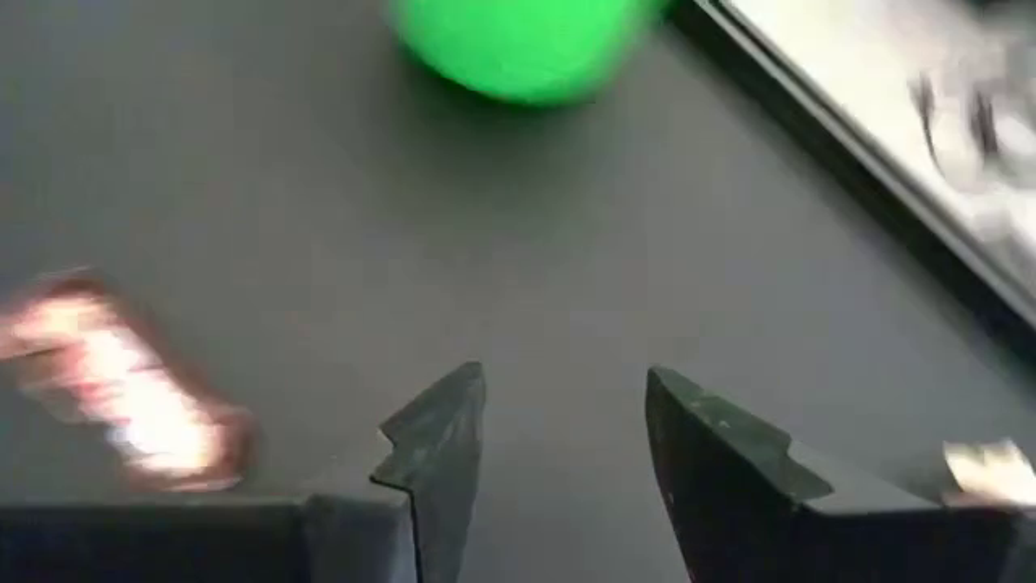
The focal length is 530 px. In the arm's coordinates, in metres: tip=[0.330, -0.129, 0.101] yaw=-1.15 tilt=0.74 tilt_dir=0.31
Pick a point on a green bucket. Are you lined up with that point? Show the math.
Green bucket: pixel (522, 47)
Going straight down, the gripper lands at: (520, 442)
Offset right in the image ≈ -0.006 m
Offset up in the image ≈ 0.151 m
Image right, in the arm's axes = (cos(yaw), sin(yaw)) = (cos(-1.15), sin(-1.15)) = (0.408, -0.913)
Image up, in the arm's axes = (-sin(yaw), cos(yaw)) = (0.913, 0.408)
Move = offset right · image right + offset up · image up = -0.006 · (0.408, -0.913) + 0.151 · (0.913, 0.408) = (0.135, 0.067) m
Goal = tip + move = (0.330, -0.129) + (0.135, 0.067) = (0.465, -0.062) m
Length of the move = √(0.135² + 0.067²) = 0.151 m
Lined up (within 0.02 m)? 0.151 ≥ 0.02, so no
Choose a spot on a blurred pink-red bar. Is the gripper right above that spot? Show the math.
Blurred pink-red bar: pixel (122, 389)
Going straight down, the gripper lands at: (520, 442)
Offset right in the image ≈ -0.139 m
Offset up in the image ≈ 0.011 m
Image right, in the arm's axes = (cos(yaw), sin(yaw)) = (cos(-1.15), sin(-1.15)) = (0.408, -0.913)
Image up, in the arm's axes = (-sin(yaw), cos(yaw)) = (0.913, 0.408)
Move = offset right · image right + offset up · image up = -0.139 · (0.408, -0.913) + 0.011 · (0.913, 0.408) = (-0.047, 0.131) m
Goal = tip + move = (0.330, -0.129) + (-0.047, 0.131) = (0.283, 0.002) m
Length of the move = √((-0.047)² + 0.131²) = 0.139 m
Lined up (within 0.02 m)? 0.139 ≥ 0.02, so no
